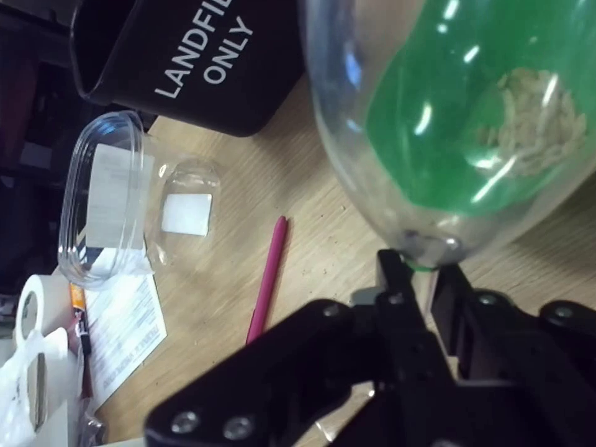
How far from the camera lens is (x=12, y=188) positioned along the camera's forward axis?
205.9 centimetres

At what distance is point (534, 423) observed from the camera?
0.081m

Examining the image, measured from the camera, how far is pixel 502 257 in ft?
0.937

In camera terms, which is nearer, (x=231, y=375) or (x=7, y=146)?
(x=231, y=375)

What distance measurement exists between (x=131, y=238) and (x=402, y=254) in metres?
0.478

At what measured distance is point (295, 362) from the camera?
101 millimetres

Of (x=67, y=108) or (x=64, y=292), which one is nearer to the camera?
(x=64, y=292)

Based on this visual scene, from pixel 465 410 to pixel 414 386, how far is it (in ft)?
0.037

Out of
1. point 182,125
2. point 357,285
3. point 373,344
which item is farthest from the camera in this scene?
point 182,125

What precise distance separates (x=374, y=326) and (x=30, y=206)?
2270 millimetres

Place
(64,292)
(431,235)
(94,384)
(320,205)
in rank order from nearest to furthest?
(431,235) < (320,205) < (94,384) < (64,292)

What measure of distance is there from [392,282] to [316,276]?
0.875ft

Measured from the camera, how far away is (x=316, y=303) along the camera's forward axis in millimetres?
123

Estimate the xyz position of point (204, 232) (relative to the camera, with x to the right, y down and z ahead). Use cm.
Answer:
(-10.9, 1.1, 54.7)

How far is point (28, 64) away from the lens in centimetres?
168.0

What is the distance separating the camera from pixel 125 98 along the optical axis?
0.375 m

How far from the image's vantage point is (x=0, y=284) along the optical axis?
2.245 metres

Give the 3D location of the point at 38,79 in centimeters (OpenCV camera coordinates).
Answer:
(-92.0, -51.5, 171.2)

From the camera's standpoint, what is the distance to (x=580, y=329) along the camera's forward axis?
0.352 feet

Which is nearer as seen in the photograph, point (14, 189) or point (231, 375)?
point (231, 375)

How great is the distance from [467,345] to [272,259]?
32.0 centimetres

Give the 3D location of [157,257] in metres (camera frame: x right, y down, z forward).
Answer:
(-0.182, 0.045, 0.611)

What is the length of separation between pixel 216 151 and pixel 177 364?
0.256 metres
